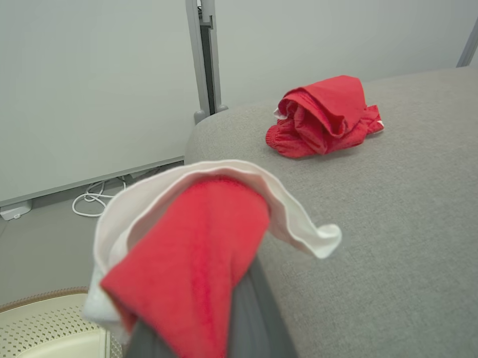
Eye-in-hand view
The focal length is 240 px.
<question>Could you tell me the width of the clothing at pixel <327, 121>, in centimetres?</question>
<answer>8.7 cm.</answer>
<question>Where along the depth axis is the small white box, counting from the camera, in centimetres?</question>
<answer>82.8 cm.</answer>
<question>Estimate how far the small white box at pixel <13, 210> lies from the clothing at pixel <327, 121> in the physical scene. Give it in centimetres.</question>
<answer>101.3 cm.</answer>
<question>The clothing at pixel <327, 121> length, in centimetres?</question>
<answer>13.3 cm.</answer>
